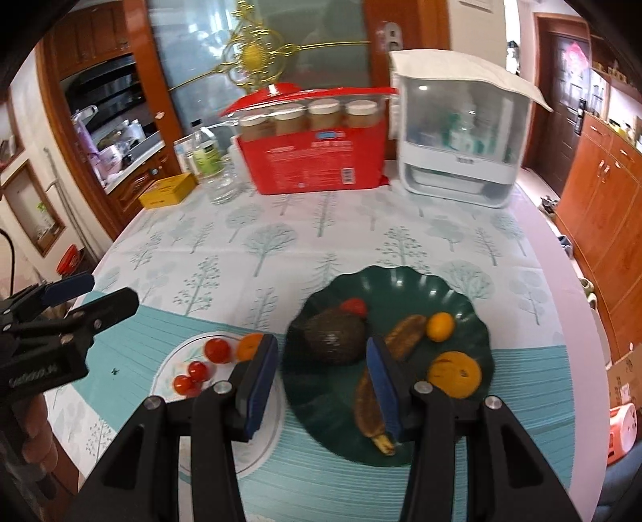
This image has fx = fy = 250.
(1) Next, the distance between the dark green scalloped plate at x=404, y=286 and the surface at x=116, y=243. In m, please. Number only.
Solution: 0.749
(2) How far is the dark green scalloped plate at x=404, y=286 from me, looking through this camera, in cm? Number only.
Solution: 30.4
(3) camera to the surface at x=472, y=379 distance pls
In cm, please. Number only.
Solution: 18.5
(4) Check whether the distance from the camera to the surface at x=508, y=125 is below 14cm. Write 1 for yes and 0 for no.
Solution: 0
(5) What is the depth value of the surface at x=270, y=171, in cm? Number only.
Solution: 46.2
